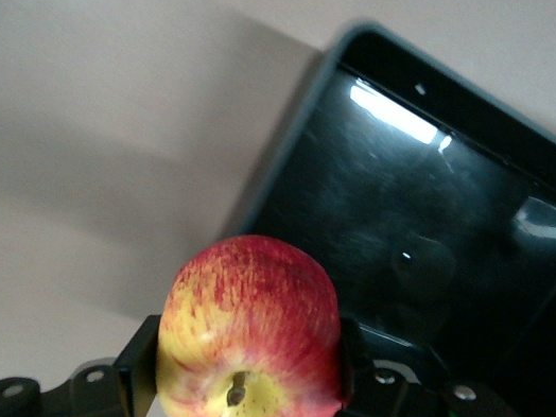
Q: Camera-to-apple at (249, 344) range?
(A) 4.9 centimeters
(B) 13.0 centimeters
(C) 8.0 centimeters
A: (B)
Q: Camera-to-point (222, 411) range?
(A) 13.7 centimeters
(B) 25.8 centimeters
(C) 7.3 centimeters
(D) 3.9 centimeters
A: (A)
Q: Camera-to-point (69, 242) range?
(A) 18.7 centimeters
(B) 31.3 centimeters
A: (B)
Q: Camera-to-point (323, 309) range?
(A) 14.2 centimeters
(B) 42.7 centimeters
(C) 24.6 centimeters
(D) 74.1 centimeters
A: (A)
